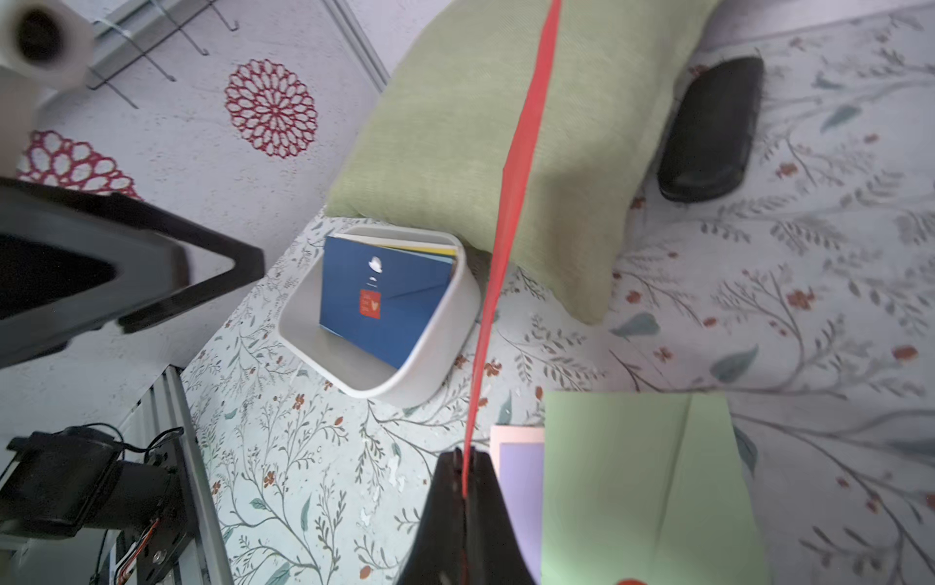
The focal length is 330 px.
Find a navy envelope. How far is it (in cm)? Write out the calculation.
Pixel: (378, 307)
Endpoints: (369, 352), (389, 248)
Size in the image = sqrt((389 - 369)^2 + (352 - 248)^2) = 106 px
True size ≈ 10.8 cm
Depth = focal length * true size / size in the image = 330 * 10.8 / 106 = 33.6 cm
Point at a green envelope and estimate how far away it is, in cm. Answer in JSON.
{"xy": [647, 515], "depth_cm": 19.1}
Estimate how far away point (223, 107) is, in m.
0.617
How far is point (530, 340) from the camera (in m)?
0.290
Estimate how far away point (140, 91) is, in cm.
53.4
